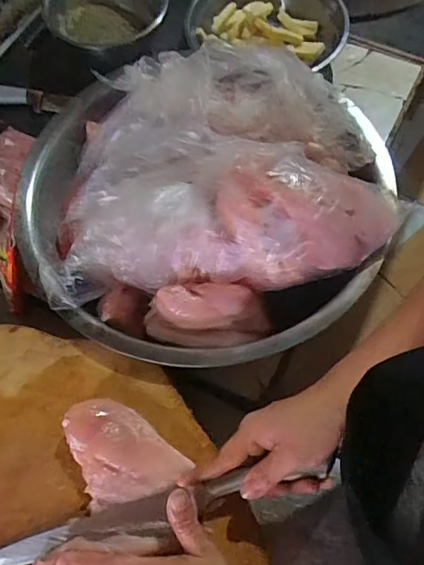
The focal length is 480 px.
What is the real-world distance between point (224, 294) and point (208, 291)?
0.055 feet

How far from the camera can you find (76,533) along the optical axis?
0.41 meters

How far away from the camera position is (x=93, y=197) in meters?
0.56

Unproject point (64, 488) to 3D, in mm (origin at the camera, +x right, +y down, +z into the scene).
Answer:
(-134, 189, 439)

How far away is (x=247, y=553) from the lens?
1.339 ft

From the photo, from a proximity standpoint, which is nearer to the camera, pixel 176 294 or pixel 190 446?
pixel 190 446

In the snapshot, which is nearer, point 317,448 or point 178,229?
point 317,448

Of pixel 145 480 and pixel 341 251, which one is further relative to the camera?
pixel 341 251

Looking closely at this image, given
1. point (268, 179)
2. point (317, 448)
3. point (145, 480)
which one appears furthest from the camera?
point (268, 179)

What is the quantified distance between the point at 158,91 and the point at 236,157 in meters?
0.17

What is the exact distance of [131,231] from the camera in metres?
0.49

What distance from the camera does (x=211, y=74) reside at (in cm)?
59.5

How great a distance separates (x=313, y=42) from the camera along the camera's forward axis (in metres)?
0.82

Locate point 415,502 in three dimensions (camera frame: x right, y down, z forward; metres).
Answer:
(0.131, 0.142, 0.291)

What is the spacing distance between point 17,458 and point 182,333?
0.645 ft

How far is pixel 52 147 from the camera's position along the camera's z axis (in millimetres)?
609

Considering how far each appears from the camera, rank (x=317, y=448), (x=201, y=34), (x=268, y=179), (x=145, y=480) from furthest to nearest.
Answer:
(x=201, y=34), (x=268, y=179), (x=145, y=480), (x=317, y=448)

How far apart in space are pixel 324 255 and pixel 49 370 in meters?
0.30

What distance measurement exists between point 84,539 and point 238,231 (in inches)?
12.23

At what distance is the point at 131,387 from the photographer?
47.5 centimetres

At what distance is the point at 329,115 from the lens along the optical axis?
0.59 metres

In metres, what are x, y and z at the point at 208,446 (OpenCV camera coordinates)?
(-0.003, 0.155, 0.445)

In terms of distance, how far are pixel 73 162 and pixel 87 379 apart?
0.940 ft
